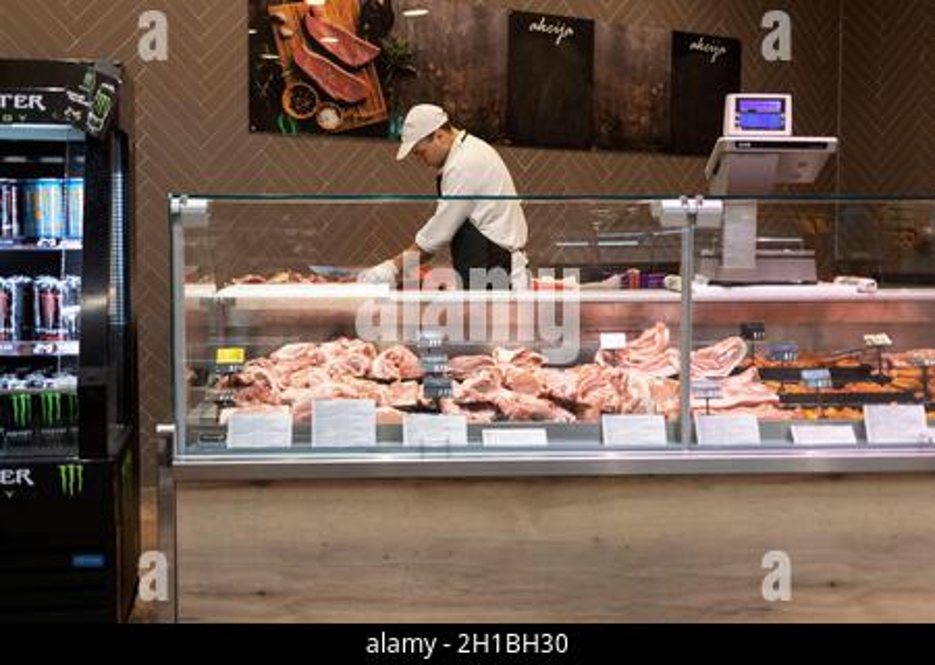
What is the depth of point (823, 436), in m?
2.756
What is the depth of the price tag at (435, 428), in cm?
267.6
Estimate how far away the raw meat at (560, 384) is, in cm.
292.9
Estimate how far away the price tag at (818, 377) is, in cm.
297.1
